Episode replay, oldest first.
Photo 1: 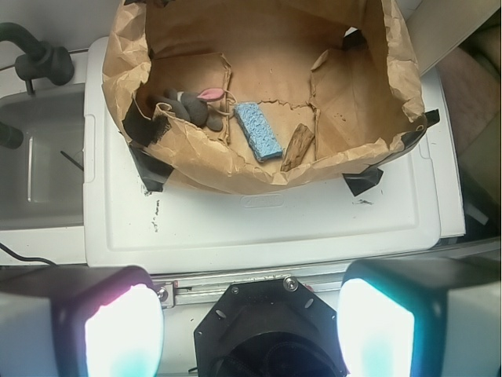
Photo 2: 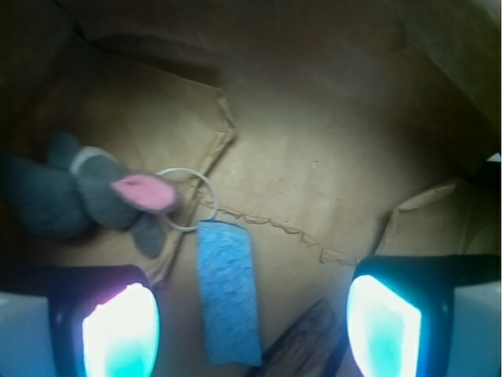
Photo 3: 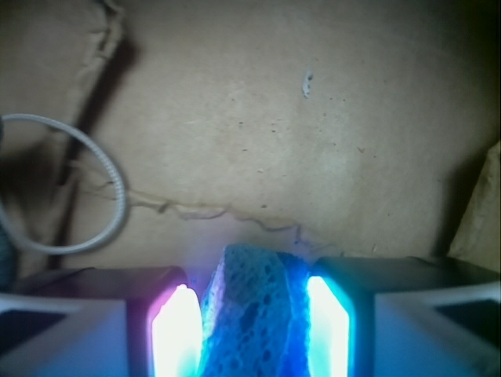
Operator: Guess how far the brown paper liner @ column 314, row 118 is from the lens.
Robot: 6.7 centimetres.
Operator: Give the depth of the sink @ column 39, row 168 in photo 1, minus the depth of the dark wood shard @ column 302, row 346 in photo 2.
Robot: 27.3 centimetres.
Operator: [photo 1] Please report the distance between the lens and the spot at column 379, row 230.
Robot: 28.7 centimetres.
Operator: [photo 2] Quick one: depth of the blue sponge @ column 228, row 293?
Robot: 11.6 centimetres.
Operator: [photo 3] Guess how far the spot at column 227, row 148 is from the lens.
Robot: 6.7 centimetres.
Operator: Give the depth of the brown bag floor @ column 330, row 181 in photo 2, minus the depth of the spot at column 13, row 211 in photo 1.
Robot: -21.2 centimetres.
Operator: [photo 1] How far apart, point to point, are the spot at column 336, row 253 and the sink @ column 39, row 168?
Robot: 46.0 centimetres.
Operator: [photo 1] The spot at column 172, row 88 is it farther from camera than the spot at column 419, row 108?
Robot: Yes.
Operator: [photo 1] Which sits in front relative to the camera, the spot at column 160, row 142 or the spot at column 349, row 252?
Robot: The spot at column 160, row 142.
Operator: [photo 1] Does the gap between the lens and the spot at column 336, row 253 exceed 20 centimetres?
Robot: Yes.
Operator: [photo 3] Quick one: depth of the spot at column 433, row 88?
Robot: 6.7 centimetres.
